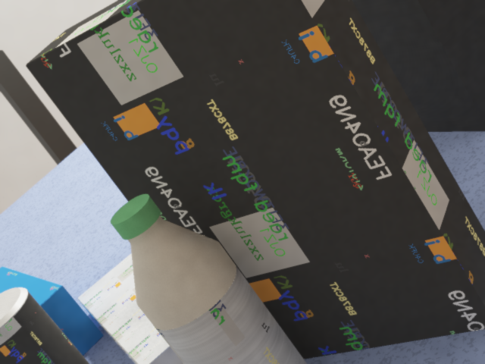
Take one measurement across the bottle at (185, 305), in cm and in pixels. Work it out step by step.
Physical size ≈ 6.5 cm
Edges: (155, 327), (237, 268)
Apparent size = √((237 - 155)² + (327 - 268)²) = 101 px
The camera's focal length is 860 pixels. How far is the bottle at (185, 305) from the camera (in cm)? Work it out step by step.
Distance = focal length · physical size / apparent size = 860 · 6.5 / 101 = 55.3 cm
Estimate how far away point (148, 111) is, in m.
0.550
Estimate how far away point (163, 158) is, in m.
0.569
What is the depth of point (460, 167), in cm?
74.1
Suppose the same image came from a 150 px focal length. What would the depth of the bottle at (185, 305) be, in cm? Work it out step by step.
Distance = focal length · physical size / apparent size = 150 · 6.5 / 101 = 9.7 cm
